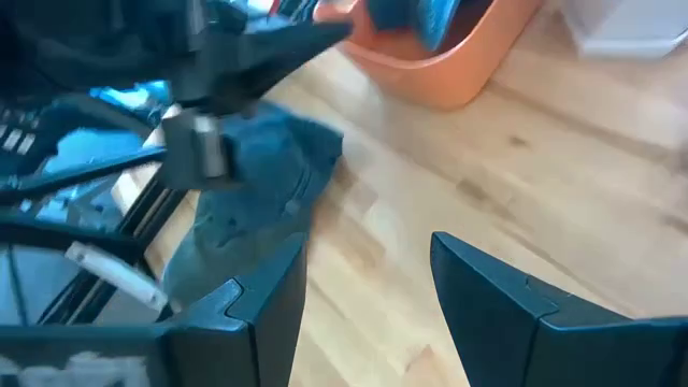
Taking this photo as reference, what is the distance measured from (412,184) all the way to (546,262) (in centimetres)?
15.4

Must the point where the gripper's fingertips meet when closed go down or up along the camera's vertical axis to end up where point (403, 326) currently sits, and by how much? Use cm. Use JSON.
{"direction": "down", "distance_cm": 11.7}

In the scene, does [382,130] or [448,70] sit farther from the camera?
[382,130]

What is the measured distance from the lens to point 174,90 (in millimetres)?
173

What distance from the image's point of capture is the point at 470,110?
15.38 inches

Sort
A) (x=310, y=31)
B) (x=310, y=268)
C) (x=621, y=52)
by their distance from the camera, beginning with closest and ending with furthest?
(x=310, y=31)
(x=621, y=52)
(x=310, y=268)

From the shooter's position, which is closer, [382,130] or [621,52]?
[621,52]

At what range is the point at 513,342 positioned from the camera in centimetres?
6.7

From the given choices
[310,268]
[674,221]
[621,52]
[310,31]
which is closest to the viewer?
[310,31]

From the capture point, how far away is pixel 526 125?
0.358 meters

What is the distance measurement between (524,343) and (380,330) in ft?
1.061

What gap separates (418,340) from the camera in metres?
0.345

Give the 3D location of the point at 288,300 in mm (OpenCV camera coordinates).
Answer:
(-12, 24, 79)

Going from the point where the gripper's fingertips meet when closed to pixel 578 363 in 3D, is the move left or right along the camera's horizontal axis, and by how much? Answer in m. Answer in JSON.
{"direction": "right", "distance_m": 0.024}

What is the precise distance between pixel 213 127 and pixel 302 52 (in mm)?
60

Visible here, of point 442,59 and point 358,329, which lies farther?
point 358,329

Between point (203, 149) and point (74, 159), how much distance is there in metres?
1.823

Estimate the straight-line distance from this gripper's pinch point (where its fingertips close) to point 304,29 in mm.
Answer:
124

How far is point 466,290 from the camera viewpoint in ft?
0.279

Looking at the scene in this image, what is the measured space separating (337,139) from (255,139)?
97 millimetres

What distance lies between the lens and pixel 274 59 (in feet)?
0.579

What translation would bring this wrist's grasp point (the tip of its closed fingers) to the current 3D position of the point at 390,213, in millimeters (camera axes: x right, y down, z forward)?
(44, 3, 290)

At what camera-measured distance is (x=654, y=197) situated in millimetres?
291

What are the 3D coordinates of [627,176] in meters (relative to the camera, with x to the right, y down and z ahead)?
(0.251, -0.015, 0.304)

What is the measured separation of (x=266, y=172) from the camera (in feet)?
1.311

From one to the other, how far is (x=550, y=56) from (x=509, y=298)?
391 mm

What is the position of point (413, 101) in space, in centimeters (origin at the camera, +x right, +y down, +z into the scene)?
(8.6, -11.3, 42.5)
